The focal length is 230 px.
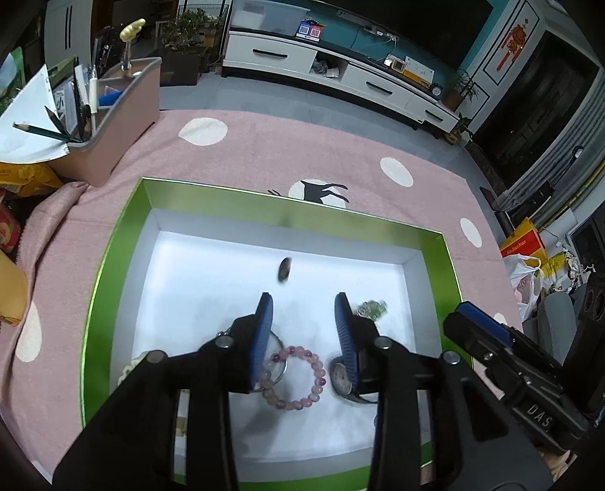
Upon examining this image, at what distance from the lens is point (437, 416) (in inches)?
1.89

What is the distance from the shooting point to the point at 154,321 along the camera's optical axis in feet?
0.500

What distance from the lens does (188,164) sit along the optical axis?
0.247 meters

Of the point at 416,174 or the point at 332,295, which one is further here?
the point at 416,174

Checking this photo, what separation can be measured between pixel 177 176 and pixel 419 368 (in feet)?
0.908

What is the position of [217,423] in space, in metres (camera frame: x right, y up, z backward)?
(-0.021, -0.047, -0.042)

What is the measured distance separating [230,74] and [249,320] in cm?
175.4

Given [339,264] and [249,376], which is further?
[339,264]

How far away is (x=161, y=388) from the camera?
0.052 meters

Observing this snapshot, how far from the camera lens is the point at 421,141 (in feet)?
5.427

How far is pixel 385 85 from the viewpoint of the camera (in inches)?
54.31

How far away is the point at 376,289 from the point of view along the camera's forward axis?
0.234 meters

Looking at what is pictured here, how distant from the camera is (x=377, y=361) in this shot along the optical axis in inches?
2.85

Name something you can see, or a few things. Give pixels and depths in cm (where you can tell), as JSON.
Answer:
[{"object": "TV cabinet", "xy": [340, 76], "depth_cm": 136.5}, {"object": "pink bead bracelet", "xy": [299, 374]}, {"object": "dark ring", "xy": [284, 269]}, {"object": "pink organizer bin", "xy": [125, 117], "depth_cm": 19.0}, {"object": "white floor", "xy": [183, 286], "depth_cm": 17.7}, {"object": "watch", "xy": [342, 378]}]

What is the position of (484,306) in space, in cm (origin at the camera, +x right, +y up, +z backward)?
(29.4, -10.8, -28.1)

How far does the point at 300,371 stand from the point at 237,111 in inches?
14.25

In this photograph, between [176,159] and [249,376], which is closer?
[249,376]

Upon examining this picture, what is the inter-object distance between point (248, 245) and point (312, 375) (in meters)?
0.131
